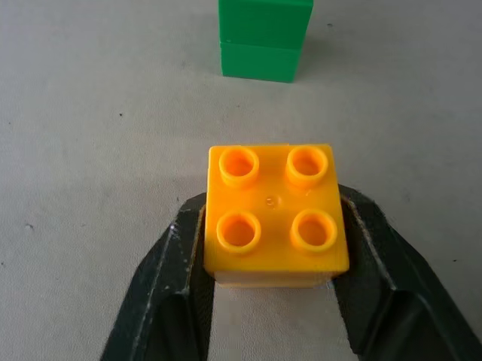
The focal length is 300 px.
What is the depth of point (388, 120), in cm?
12.2
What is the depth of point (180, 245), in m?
0.07
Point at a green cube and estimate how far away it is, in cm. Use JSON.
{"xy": [264, 41], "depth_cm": 11.4}
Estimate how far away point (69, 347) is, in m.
0.10
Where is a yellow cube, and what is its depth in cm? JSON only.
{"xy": [275, 213], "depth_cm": 7.5}
